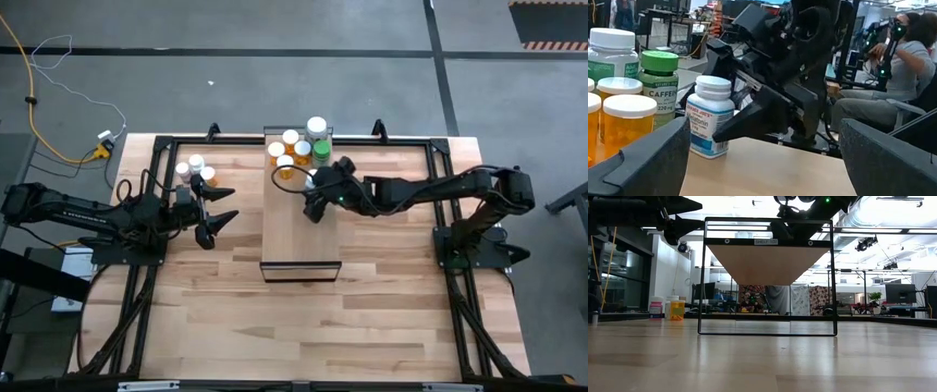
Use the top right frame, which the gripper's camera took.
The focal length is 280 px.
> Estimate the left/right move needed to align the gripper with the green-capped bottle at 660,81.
left: 0.111m
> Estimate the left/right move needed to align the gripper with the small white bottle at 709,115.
left: 0.049m
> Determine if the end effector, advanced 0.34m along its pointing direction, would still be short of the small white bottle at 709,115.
no
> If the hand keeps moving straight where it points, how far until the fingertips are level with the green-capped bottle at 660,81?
0.215m
